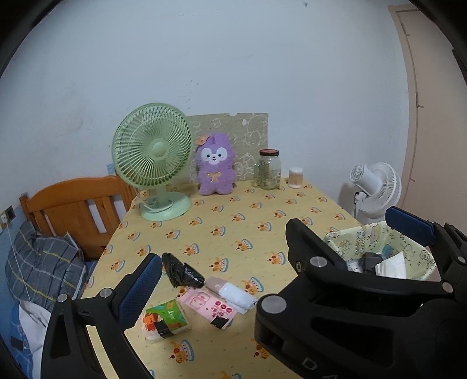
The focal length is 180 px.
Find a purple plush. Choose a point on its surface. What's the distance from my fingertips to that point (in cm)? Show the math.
Where the fingertips would meet: pixel (235, 250), depth ~ 13.1 cm
Purple plush: pixel (216, 169), depth ~ 60.1 cm
Ahead = object depth - fingertip depth = 60.1 - 13.1 = 47.0 cm
Right of the fingertips ~ -6.5 cm
Down from the fingertips ~ -15.2 cm
Distance = sqrt(ahead**2 + right**2 + down**2) = sqrt(47.0**2 + (-6.5)**2 + (-15.2)**2) = 49.8 cm
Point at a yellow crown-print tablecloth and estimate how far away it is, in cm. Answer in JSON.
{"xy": [233, 221], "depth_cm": 48.0}
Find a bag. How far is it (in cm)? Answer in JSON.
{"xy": [181, 272], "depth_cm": 26.8}
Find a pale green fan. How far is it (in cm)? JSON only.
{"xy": [152, 154], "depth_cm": 36.9}
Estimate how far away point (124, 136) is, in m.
0.325
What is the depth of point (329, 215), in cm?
47.8
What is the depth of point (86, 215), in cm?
65.5
